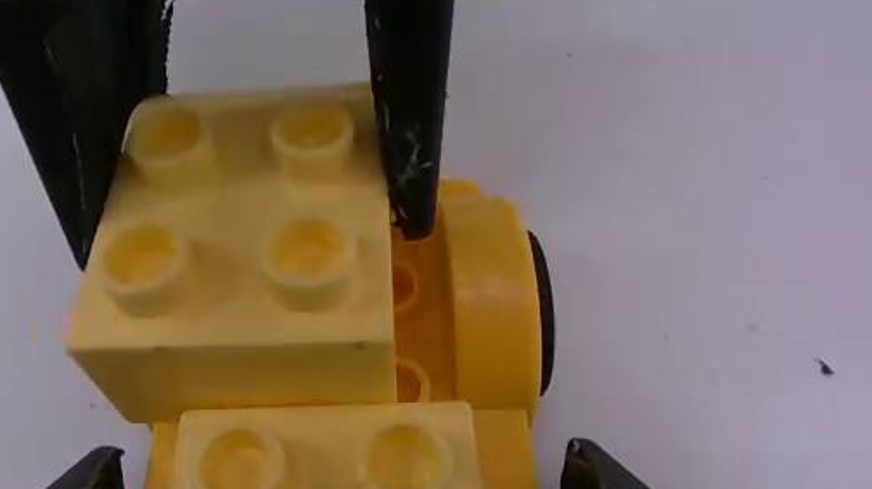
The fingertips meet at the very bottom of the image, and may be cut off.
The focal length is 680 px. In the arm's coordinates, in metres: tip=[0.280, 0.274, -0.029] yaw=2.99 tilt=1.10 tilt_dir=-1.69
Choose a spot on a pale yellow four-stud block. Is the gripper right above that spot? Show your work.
Pale yellow four-stud block: pixel (220, 272)
Going straight down, the gripper lands at: (346, 486)
Offset right in the image ~ -0.010 m
Offset up in the image ~ 0.010 m
Image right, in the arm's axes = (cos(yaw), sin(yaw)) = (cos(2.99), sin(2.99)) = (-0.989, 0.151)
Image up, in the arm's axes = (-sin(yaw), cos(yaw)) = (-0.151, -0.989)
Move = offset right * image right + offset up * image up = -0.010 * (-0.989, 0.151) + 0.010 * (-0.151, -0.989) = (0.008, -0.011) m
New position = tip + move = (0.280, 0.274) + (0.008, -0.011) = (0.288, 0.263) m
Length of the move = sqrt(0.008**2 + (-0.011)**2) = 0.014 m
Lined up (within 0.02 m)? 0.014 < 0.02, so yes
